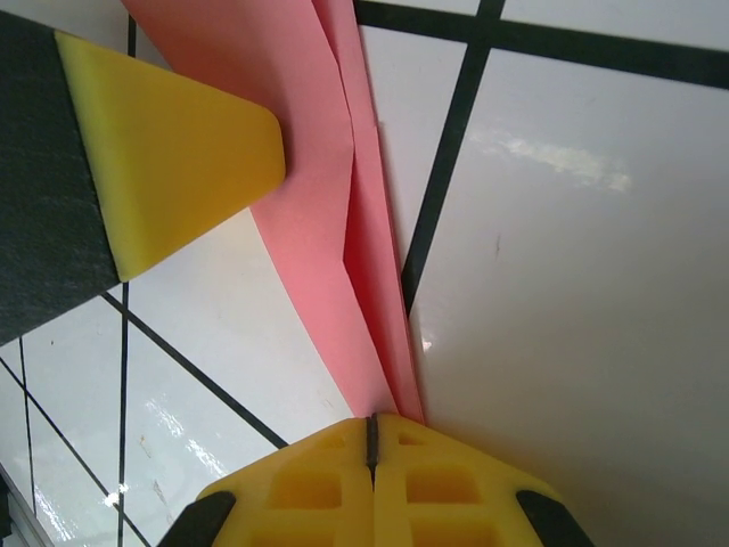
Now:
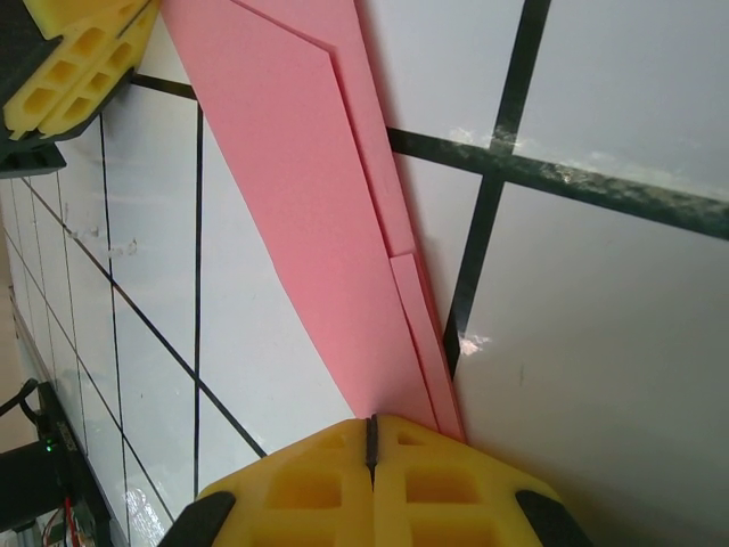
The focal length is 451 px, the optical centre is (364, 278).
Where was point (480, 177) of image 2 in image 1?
[463, 47]
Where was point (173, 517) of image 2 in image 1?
[94, 475]
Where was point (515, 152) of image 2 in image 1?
[503, 16]
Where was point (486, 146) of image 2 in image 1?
[473, 14]
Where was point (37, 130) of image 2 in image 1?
out of view
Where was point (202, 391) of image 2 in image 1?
[131, 327]
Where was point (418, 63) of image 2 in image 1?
out of view
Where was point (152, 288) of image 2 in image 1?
hidden
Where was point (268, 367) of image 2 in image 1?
[213, 286]
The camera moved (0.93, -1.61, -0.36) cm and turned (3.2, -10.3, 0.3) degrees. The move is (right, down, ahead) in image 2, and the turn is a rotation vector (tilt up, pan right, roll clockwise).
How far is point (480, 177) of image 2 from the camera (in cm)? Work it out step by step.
In image 1: (463, 47)
Lens distortion: small
Corrected for the turn = (463, 47) rotated by (-3.2, 10.3, -0.3) degrees = (547, 65)
Disparity in y = 65 - 177 = -112 px
Pixels from centre = 65 - 278 = -213 px
Depth = (focal length · move down - pixels from centre · move ahead) / disparity = (451 · (-1.61) - (-213) · (-0.36)) / (-112) = (-726.11 - 76.68) / (-112) = -802.79 / (-112) = 7.2 cm
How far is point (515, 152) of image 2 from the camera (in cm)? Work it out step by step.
In image 1: (503, 16)
Lens distortion: small
Corrected for the turn = (503, 16) rotated by (-3.2, 10.3, -0.3) degrees = (590, 30)
Disparity in y = 30 - 152 = -122 px
Pixels from centre = 30 - 278 = -248 px
Depth = (focal length · move down - pixels from centre · move ahead) / disparity = (451 · (-1.61) - (-248) · (-0.36)) / (-122) = (-726.11 - 89.28) / (-122) = -815.39 / (-122) = 6.7 cm
